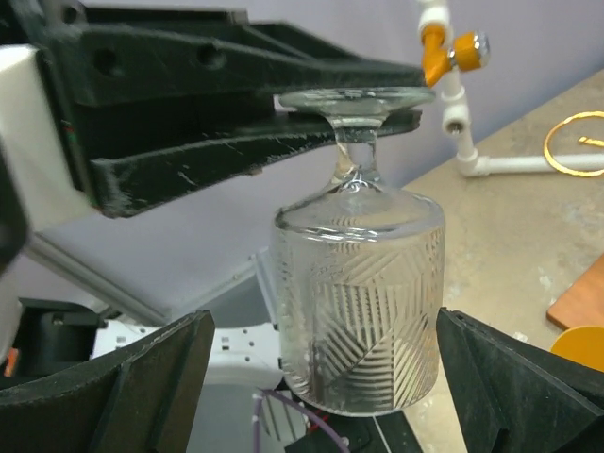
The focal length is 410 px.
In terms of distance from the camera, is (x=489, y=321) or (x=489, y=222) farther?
(x=489, y=222)

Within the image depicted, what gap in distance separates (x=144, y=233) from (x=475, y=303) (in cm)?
52.0

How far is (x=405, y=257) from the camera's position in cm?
13.4

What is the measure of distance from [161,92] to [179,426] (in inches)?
4.09

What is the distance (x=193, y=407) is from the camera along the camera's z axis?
126 millimetres

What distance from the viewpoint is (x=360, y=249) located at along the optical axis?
13.4cm

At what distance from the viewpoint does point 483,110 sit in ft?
2.366

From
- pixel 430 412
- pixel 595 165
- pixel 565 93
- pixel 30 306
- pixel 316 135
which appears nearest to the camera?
pixel 316 135

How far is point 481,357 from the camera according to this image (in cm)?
10.1

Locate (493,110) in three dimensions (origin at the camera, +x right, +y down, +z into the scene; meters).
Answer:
(0.351, -0.212, 0.728)

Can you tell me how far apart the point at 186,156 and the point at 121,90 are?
3.0cm

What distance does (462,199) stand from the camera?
67.1 centimetres

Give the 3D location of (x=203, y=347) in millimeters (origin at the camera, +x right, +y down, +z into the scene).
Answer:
(-32, 40, 136)

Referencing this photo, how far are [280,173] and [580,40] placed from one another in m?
0.573

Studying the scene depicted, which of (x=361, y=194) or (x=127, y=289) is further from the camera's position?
(x=127, y=289)

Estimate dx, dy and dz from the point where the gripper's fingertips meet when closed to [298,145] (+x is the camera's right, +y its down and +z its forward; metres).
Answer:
(-0.010, -0.060, 0.015)

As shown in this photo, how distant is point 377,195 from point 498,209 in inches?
21.98

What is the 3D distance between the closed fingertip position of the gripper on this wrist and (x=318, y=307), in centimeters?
0.3

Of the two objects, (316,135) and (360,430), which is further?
(360,430)

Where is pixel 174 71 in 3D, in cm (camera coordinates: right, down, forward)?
(-4.2, -5.2, 14.0)

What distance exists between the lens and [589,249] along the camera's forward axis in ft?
1.750

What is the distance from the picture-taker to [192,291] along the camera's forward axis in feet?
2.608

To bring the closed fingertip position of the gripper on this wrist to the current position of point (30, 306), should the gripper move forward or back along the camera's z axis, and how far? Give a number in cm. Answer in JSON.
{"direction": "forward", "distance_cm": 25.9}

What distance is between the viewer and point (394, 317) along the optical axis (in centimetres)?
13.9

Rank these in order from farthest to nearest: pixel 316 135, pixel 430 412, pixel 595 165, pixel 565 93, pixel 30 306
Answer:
pixel 565 93 → pixel 595 165 → pixel 430 412 → pixel 30 306 → pixel 316 135

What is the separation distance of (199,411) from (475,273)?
1.557ft

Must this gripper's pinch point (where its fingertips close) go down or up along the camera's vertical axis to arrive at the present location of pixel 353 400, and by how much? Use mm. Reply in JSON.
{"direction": "down", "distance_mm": 36}
